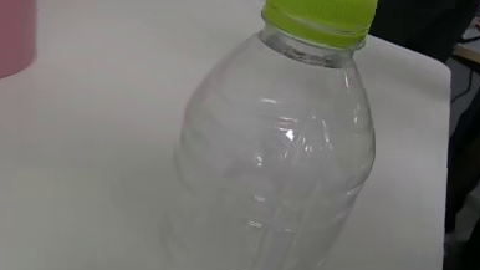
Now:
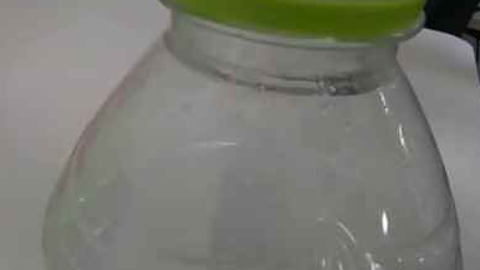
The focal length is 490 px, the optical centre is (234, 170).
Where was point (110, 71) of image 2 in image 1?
[136, 54]
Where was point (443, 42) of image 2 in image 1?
[425, 64]
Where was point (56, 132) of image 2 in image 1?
[92, 97]
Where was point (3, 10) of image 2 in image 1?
out of view
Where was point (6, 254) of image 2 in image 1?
[55, 180]
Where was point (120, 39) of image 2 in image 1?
[145, 28]
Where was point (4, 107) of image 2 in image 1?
[49, 73]
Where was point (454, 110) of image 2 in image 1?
[422, 120]
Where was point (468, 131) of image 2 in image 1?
[430, 138]
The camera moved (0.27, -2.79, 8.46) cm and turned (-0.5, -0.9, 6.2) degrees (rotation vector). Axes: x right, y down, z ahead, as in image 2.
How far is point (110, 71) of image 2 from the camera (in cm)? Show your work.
Match in image 1: (136, 54)
Lens distortion: small
With the camera's turn undone = (136, 54) rotated by (0.5, 0.9, -6.2) degrees = (132, 61)
Parallax in x = 132 - 110 = 22 px
Pixels from centre = 132 - 234 = -102 px
Depth = (focal length · move right - pixels from centre · move ahead) / parallax = (490 · 0.27 - (-102) · 8.46) / 22 = (132.3 - (-862.92)) / 22 = 995.22 / 22 = 45.2 cm
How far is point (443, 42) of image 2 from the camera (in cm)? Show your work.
Match in image 1: (425, 64)
Lens distortion: small
With the camera's turn undone = (425, 64) rotated by (0.5, 0.9, -6.2) degrees = (421, 38)
Parallax in x = 421 - 443 = -22 px
Pixels from centre = 421 - 234 = 187 px
Depth = (focal length · move right - pixels from centre · move ahead) / parallax = (490 · 0.27 - 187 · 8.46) / (-22) = (132.3 - 1582.02) / (-22) = -1449.72 / (-22) = 65.9 cm
